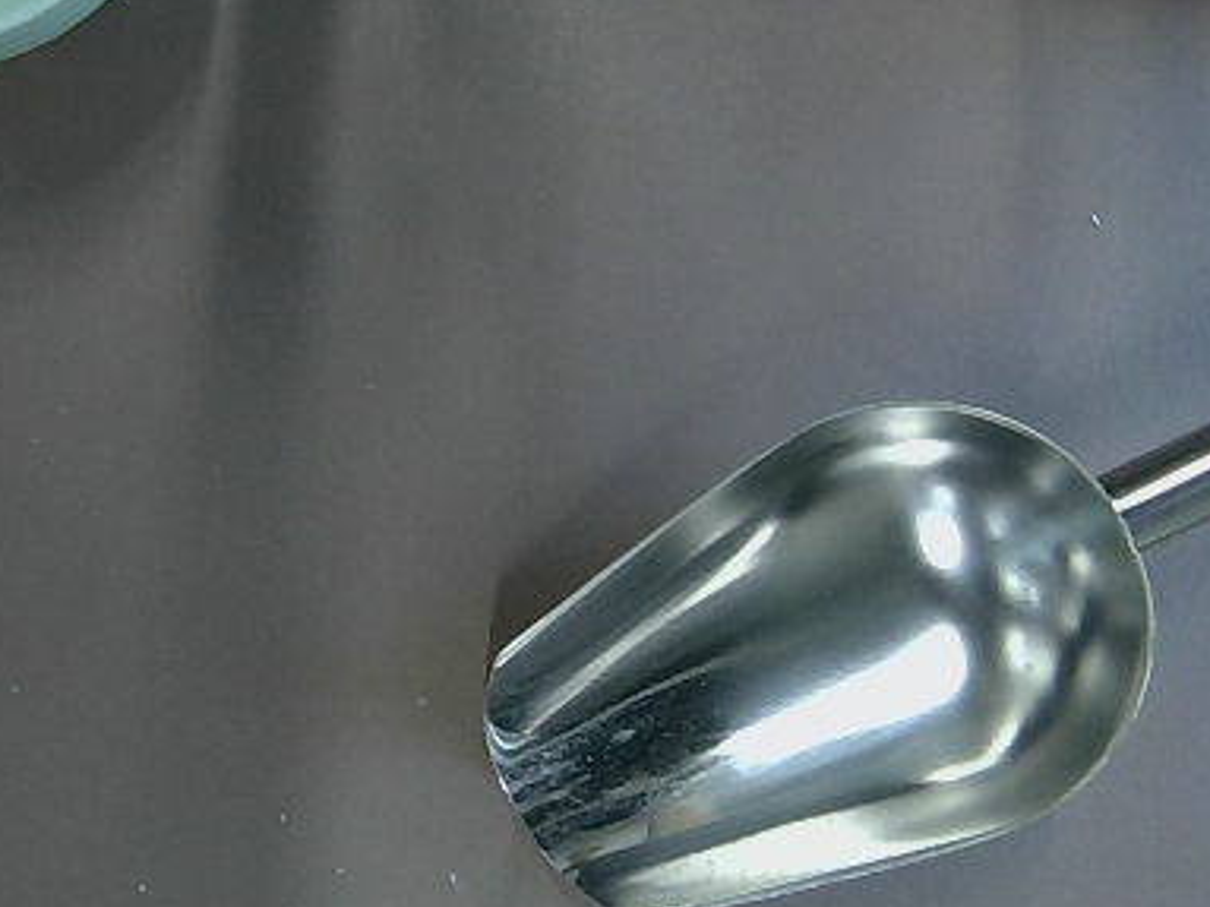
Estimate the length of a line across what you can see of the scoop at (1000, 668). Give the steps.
Actual size ≈ 9.1 cm
Endpoints: (932, 407), (1039, 813)
Size in the image = √((1039 − 932)² + (813 − 407)²) = 420 px
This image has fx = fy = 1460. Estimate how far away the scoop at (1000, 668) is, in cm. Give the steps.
Distance from the camera = focal length × actual size / size in the image = 1460 × 9.1 / 420 = 31.6 cm
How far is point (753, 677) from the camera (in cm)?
33.3
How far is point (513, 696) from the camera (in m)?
0.342
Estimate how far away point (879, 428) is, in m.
0.321
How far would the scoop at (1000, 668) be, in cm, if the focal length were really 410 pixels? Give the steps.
Distance from the camera = focal length × actual size / size in the image = 410 × 9.1 / 420 = 8.9 cm
